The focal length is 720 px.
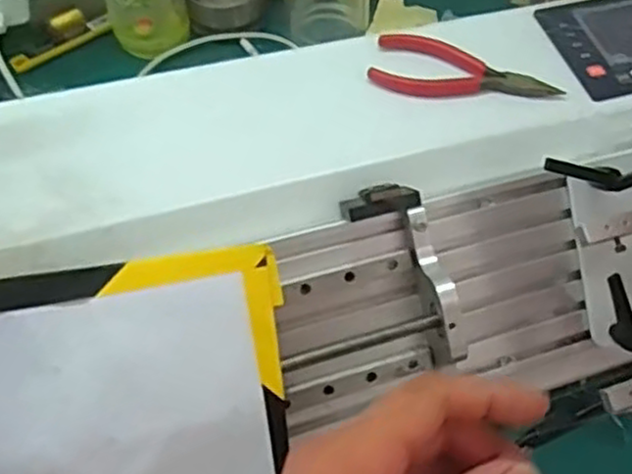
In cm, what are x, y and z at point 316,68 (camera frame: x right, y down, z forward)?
(0.1, -10.9, 46.3)

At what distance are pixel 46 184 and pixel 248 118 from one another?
0.117 metres

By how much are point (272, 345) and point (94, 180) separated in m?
0.142

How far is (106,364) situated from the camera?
0.365 m

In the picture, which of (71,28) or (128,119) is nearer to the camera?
(128,119)

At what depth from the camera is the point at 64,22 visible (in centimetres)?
67.7

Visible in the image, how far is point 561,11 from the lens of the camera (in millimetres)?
492

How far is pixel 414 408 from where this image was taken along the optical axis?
0.276 meters

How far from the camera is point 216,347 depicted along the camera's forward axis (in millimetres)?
374

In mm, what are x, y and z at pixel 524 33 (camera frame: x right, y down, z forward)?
(144, -140, 474)

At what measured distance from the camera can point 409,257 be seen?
0.405 meters

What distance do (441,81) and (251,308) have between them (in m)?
0.192

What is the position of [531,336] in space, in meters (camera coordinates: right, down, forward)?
(0.134, 0.062, 0.438)

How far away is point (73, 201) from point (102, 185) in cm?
1.7

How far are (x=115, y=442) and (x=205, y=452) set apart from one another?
0.042 metres

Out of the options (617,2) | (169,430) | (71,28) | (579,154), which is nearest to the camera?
(169,430)

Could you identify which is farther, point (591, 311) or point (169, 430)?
point (591, 311)

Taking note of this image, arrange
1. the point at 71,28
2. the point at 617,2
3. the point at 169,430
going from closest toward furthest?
the point at 169,430 → the point at 617,2 → the point at 71,28

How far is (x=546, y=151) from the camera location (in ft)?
1.404

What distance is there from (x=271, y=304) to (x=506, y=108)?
193mm

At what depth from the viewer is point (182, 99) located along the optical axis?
1.466 feet

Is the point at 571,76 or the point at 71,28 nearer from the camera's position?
the point at 571,76

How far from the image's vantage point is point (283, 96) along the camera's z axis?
1.478 feet
